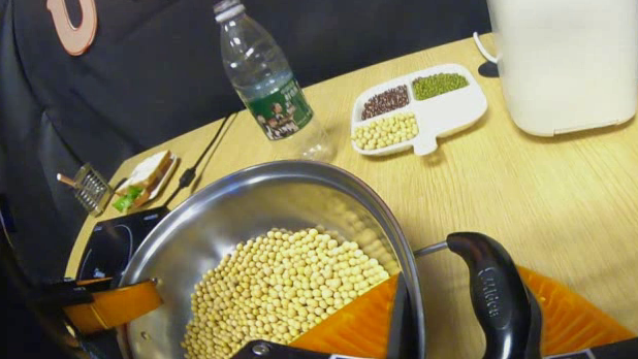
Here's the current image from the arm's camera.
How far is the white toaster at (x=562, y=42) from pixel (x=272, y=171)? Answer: 236 mm
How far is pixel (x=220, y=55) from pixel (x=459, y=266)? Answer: 579 mm
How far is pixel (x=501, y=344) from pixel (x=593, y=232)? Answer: 126 mm
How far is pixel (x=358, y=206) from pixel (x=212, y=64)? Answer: 533 mm
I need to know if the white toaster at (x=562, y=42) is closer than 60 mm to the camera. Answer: no
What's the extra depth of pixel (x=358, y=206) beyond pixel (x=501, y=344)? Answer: 114 mm
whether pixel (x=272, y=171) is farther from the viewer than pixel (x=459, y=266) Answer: yes
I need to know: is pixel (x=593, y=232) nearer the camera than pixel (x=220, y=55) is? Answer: yes
